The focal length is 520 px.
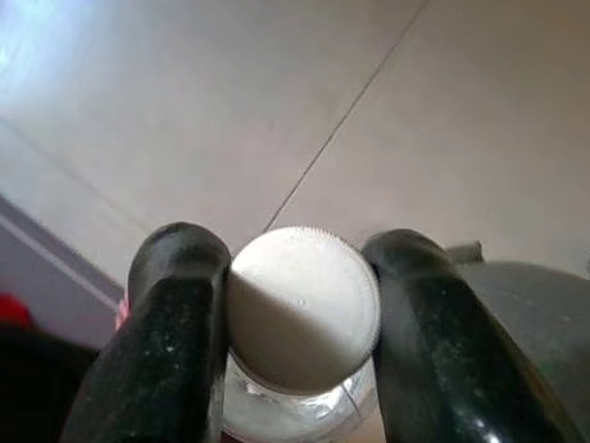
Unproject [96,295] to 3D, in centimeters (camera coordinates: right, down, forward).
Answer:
(-28.8, 10.8, 74.0)

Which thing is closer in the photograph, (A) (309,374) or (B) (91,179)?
(A) (309,374)

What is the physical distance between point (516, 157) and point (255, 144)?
0.994ft

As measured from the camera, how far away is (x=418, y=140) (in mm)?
623

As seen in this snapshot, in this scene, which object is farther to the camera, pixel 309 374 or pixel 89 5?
pixel 89 5

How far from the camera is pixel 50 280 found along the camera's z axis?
74.8 cm

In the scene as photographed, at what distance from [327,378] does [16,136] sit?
767 mm

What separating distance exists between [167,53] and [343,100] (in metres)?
0.231

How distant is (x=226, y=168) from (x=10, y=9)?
383 mm

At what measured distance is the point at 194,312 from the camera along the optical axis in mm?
66

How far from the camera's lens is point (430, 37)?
2.005 ft

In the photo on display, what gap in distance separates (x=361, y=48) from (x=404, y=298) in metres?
0.592

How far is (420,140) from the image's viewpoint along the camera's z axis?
2.044 feet

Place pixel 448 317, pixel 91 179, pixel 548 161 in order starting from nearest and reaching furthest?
pixel 448 317
pixel 548 161
pixel 91 179

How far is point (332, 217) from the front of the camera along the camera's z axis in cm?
65.2

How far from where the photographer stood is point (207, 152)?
66.4 cm

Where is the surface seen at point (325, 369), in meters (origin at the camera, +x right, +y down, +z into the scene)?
(0.005, 0.023, 0.082)

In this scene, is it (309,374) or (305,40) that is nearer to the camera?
(309,374)

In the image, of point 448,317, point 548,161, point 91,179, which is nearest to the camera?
point 448,317

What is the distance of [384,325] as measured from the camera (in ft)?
0.274

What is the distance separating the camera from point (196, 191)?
67.4 centimetres

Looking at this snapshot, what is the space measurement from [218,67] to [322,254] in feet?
1.986

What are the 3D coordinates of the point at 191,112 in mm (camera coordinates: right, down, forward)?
(-132, -139, 661)
